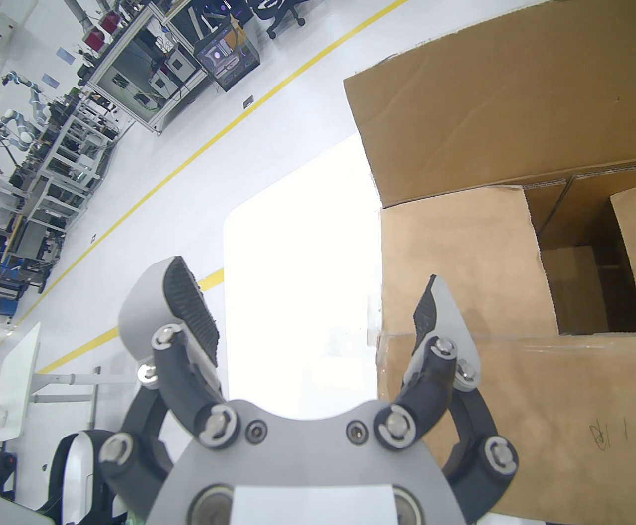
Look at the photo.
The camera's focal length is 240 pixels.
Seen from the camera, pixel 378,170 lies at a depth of 22.5cm.
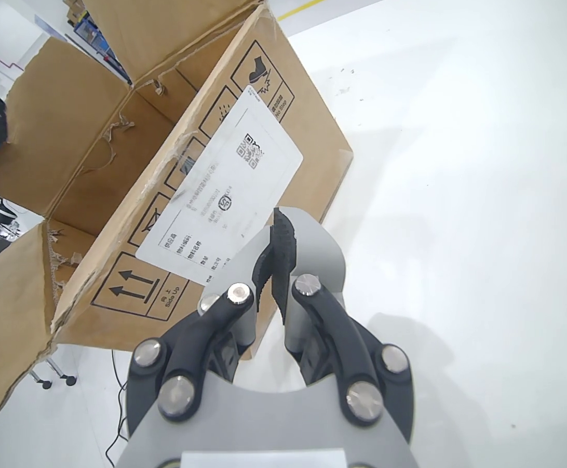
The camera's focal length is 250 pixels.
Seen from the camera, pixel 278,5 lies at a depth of 235.5cm.
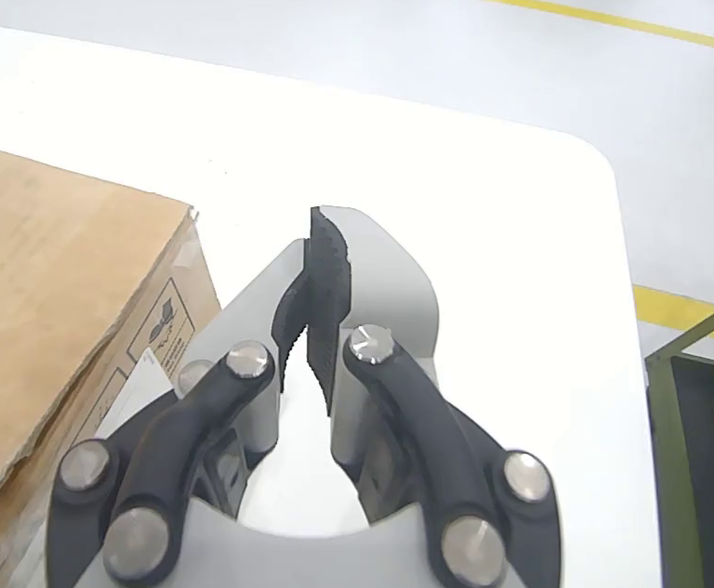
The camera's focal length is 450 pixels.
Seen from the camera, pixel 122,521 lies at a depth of 6.0cm.
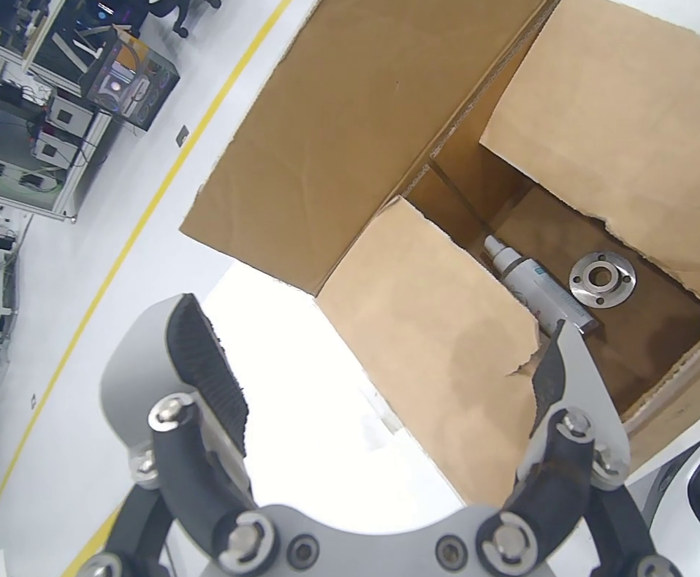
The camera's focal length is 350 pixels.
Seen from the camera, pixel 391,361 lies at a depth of 26.1cm.
